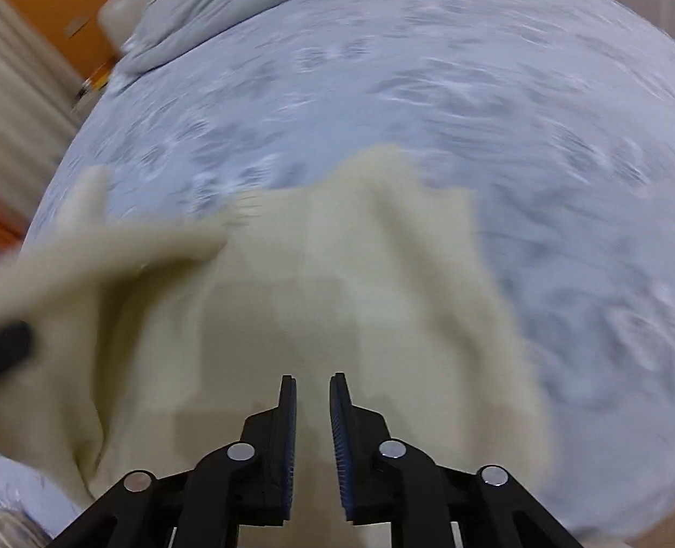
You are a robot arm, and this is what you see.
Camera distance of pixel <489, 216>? It's 23.0 centimeters away.
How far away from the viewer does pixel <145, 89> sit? It's roughly 70.9 centimeters from the lens.
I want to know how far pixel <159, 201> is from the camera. I'd say 37.4 centimeters.
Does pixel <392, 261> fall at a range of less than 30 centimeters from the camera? Yes.
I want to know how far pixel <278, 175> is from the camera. Approximately 32.2 centimeters.
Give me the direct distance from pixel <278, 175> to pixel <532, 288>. ~24.9 centimeters
